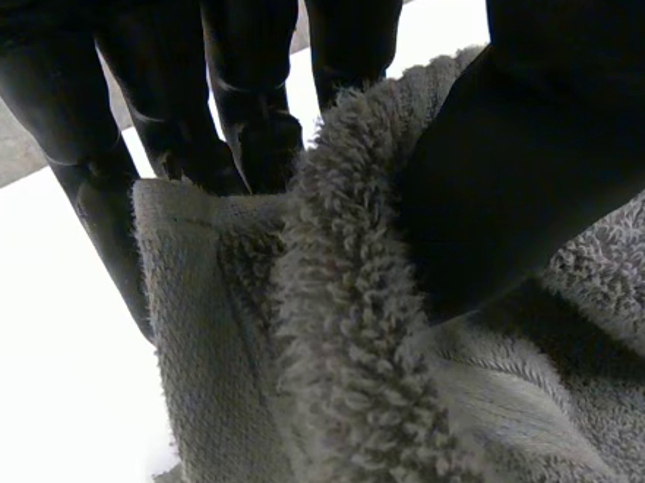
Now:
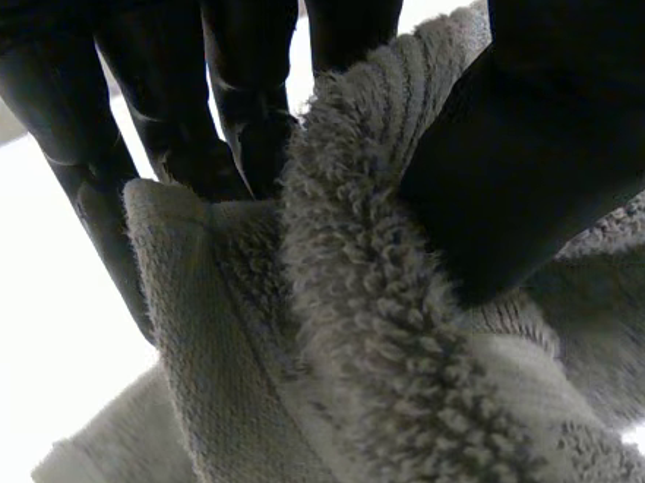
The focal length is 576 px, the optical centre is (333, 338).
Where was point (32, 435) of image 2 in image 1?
[127, 465]
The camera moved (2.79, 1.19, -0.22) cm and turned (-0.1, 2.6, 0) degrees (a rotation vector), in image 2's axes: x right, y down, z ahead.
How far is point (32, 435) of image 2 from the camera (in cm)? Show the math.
Same point in image 1: (127, 465)
Lens distortion: small
With the camera's turn undone = (127, 465) rotated by (0.1, -2.6, 0) degrees = (97, 466)
Parallax in x = 97 - 32 = 65 px
Pixels from centre = 97 - 333 = -236 px
Depth = (focal length × move right - pixels from centre × move ahead) / parallax = (576 × 2.79 - (-236) × (-0.22)) / 65 = (1607.04 - 51.92) / 65 = 1555.12 / 65 = 23.9 cm
